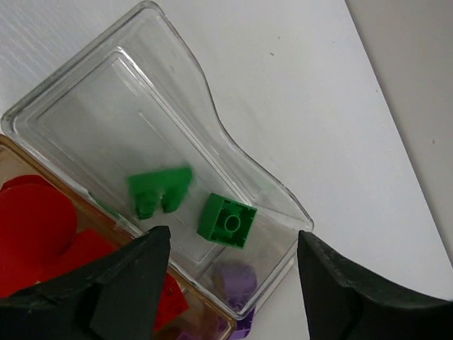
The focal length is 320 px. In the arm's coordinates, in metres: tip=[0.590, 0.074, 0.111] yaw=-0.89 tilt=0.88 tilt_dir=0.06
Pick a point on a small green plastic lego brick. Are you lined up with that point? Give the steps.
Small green plastic lego brick: pixel (163, 188)
Going straight down, the gripper lands at: (162, 202)
Error right in the picture: about 0.000 m
Error up in the picture: about 0.010 m
Picture right, in the arm's axes = (cos(yaw), sin(yaw)) = (cos(-0.89), sin(-0.89)) = (0.629, -0.777)
Picture up, in the arm's axes = (-sin(yaw), cos(yaw)) = (0.777, 0.629)
Move = error right * picture right + error up * picture up = 0.000 * (0.629, -0.777) + 0.010 * (0.777, 0.629) = (0.008, 0.006) m
Target = tip + move = (0.590, 0.074) + (0.008, 0.006) = (0.598, 0.080) m
Distance to move = sqrt(0.008^2 + 0.006^2) = 0.010 m
Lined up (within 0.02 m)? 0.010 < 0.02, so yes
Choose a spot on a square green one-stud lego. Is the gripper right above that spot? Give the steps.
Square green one-stud lego: pixel (226, 219)
Going straight down, the gripper lands at: (162, 202)
Error right in the picture: about 0.039 m
Error up in the picture: about -0.014 m
Picture right, in the arm's axes = (cos(yaw), sin(yaw)) = (cos(-0.89), sin(-0.89)) = (0.629, -0.777)
Picture up, in the arm's axes = (-sin(yaw), cos(yaw)) = (0.777, 0.629)
Move = error right * picture right + error up * picture up = 0.039 * (0.629, -0.777) + (-0.014) * (0.777, 0.629) = (0.014, -0.039) m
Target = tip + move = (0.590, 0.074) + (0.014, -0.039) = (0.604, 0.035) m
Distance to move = sqrt(0.014^2 + (-0.039)^2) = 0.041 m
Lined up (within 0.02 m)? 0.041 >= 0.02, so no
